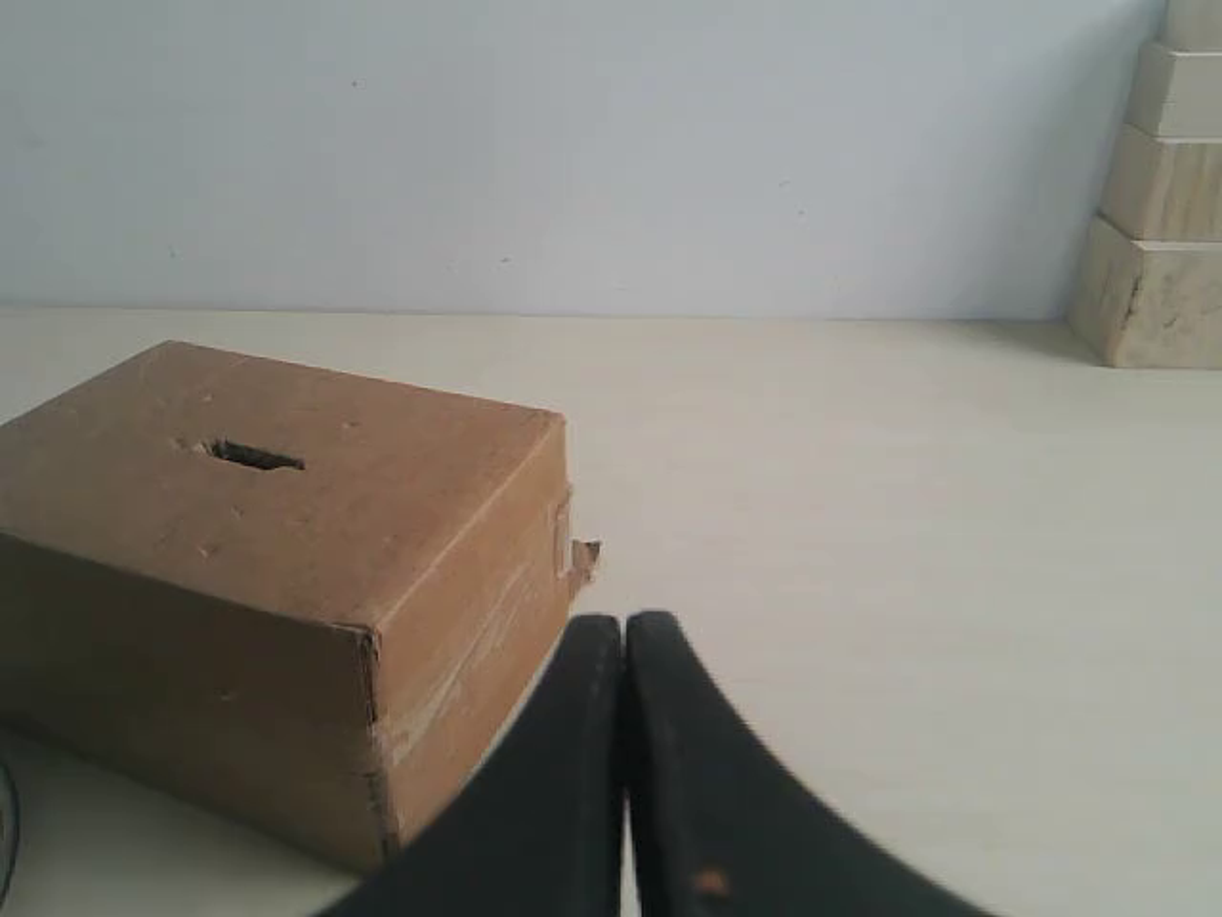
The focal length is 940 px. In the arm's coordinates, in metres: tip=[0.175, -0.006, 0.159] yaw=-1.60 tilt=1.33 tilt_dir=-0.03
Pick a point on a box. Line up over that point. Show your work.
Box: at (291, 581)
Where the gripper would land: below the picture
Offset right in the picture ≈ -0.088 m
Offset up in the picture ≈ 0.117 m
Picture right, in the arm's axes = (cos(yaw), sin(yaw)) = (cos(-1.60), sin(-1.60)) = (-0.029, -1.000)
Picture up, in the arm's axes = (-sin(yaw), cos(yaw)) = (1.000, -0.029)
Move = offset right × picture right + offset up × picture up = -0.088 × (-0.029, -1.000) + 0.117 × (1.000, -0.029) = (0.120, 0.085) m
New position = tip + move = (0.175, -0.006) + (0.120, 0.085) = (0.295, 0.079) m
Distance to move = √(0.120² + 0.085²) = 0.147 m
Lined up to begin with (within 0.02 m)? 0.147 ≥ 0.02, so no
